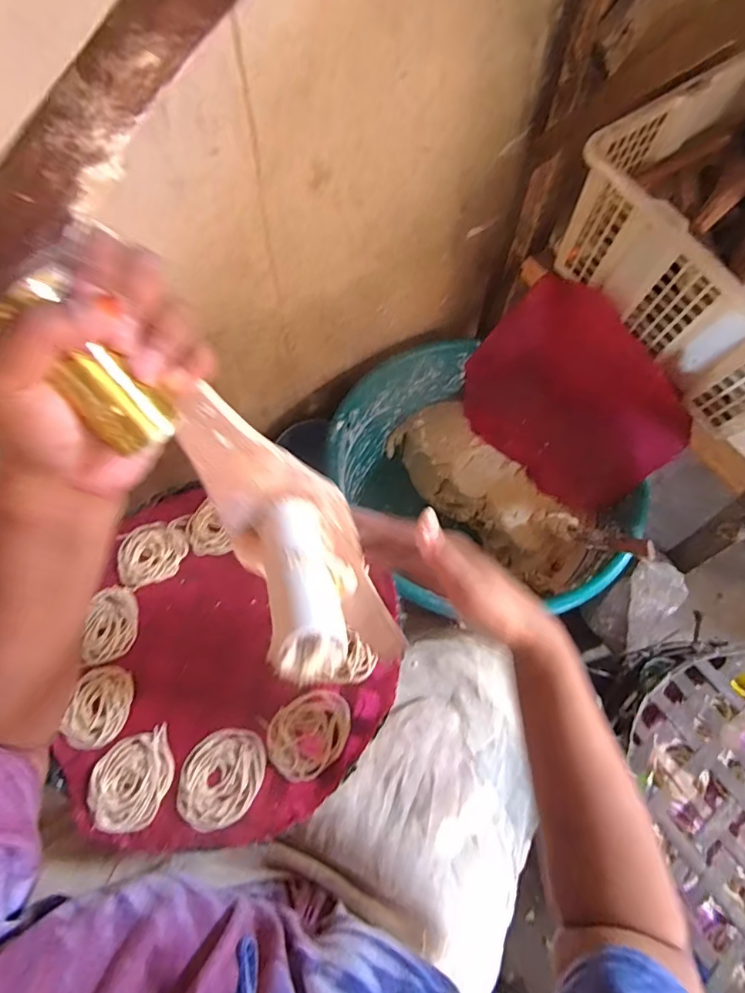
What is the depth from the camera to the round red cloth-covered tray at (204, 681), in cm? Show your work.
Opposite edges: (122, 520), (369, 744)
Actual size parallel to the image plane ≈ 33.0 cm
Apparent size = √((369 − 122)² + (744 − 520)²) = 333 px
Focal length ≈ 510 px
Distance = focal length × actual size ÷ apparent size = 510 × 33.0 ÷ 333 = 50.5 cm
